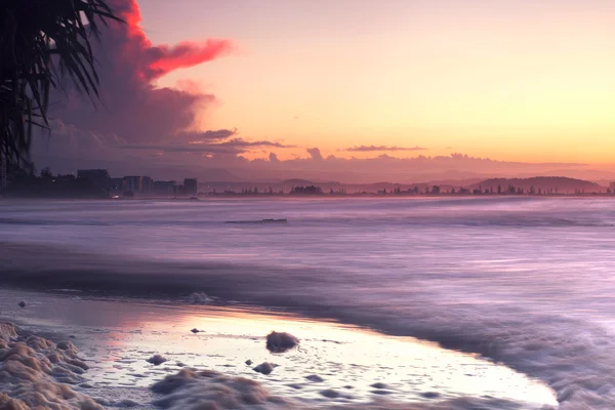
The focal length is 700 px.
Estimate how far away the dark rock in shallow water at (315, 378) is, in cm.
619.9
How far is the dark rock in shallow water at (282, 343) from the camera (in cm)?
780.1
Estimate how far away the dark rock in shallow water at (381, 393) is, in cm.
578.3
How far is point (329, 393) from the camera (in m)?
5.658
